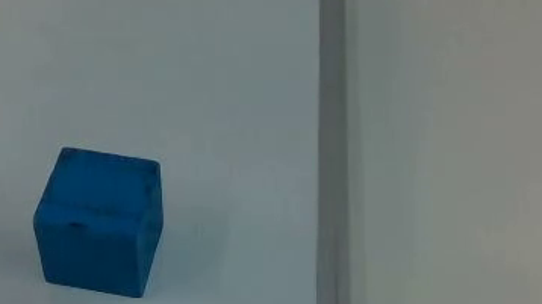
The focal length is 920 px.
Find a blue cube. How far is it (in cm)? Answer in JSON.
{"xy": [99, 220], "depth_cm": 42.5}
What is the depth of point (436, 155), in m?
0.531
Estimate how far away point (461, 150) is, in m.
0.533
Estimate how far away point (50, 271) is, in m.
0.456
